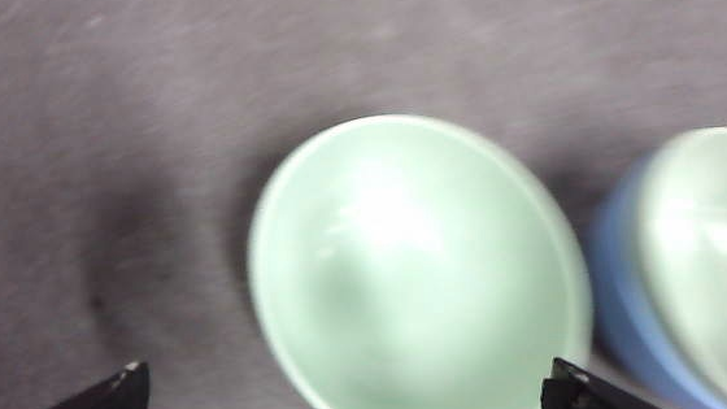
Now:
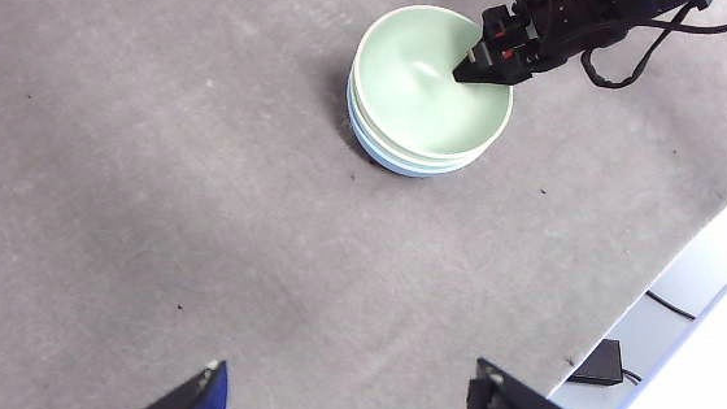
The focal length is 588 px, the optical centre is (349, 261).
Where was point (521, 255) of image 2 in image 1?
out of view
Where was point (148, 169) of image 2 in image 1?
[408, 1]
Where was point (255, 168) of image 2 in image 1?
[545, 65]
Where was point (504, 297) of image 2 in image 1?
out of view
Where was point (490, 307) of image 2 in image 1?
out of view
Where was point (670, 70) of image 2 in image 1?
out of view
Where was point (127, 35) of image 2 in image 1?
out of view
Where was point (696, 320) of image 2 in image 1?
out of view
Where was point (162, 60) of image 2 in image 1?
out of view
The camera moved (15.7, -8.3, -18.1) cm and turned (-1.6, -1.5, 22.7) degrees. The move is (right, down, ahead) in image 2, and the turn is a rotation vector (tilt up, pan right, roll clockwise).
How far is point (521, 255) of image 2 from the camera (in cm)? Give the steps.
Match in image 1: out of view, so can't triangulate
Depth by eye ~ 54.2 cm
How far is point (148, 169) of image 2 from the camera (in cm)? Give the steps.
Match in image 1: (408, 1)
Lens distortion: small
Corrected for the turn = (408, 1) rotated by (1.6, 1.5, -22.7) degrees = (314, -24)
Disparity in y = -24 - 169 = -193 px
Pixels from centre = -24 - 261 = -285 px
Depth = (focal length * move down - pixels from centre * move ahead) / disparity = (588 * (-8.3) - (-285) * (-18.1)) / (-193) = (-4880.4 - 5158.5) / (-193) = -10038.9 / (-193) = 52.0 cm
